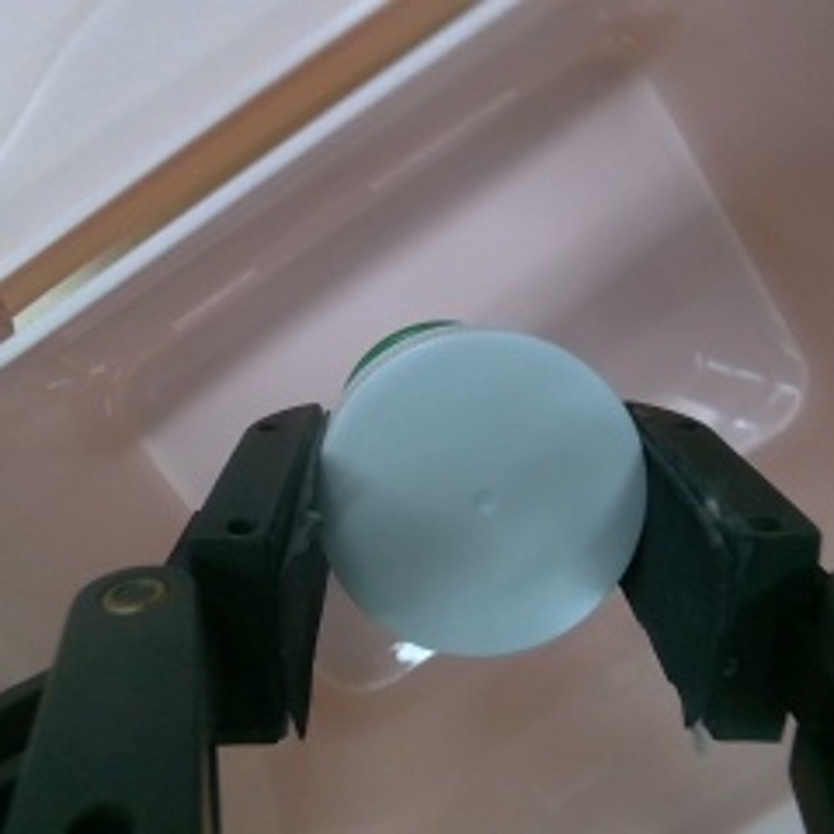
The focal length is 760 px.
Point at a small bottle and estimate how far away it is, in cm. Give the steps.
Position in the image: (488, 488)
Endpoints: (483, 328), (483, 655)
Span in the image = 655 − 328 = 327 px
Actual span ≈ 3.7 cm
Depth = focal length × actual span ÷ span in the image = 760 × 3.7 ÷ 327 = 8.6 cm
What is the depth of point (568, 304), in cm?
25.2
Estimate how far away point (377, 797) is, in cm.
23.2
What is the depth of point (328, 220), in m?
0.241
